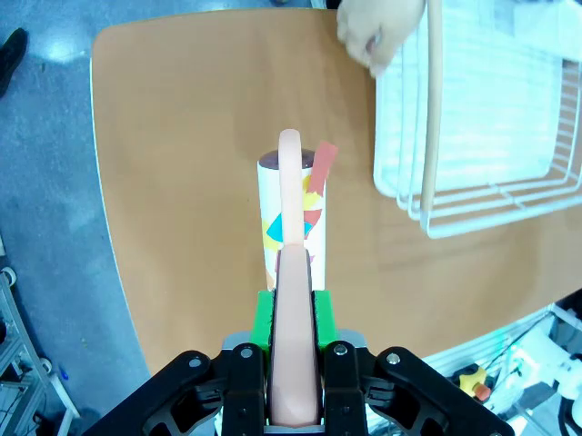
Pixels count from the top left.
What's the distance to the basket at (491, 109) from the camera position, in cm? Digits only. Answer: 45.6
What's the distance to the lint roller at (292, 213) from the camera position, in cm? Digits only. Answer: 15.3
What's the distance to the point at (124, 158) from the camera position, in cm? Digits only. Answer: 37.8
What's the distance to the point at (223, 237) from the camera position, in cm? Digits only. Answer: 43.0
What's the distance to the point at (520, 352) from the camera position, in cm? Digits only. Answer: 74.4
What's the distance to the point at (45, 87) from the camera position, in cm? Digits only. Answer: 95.9
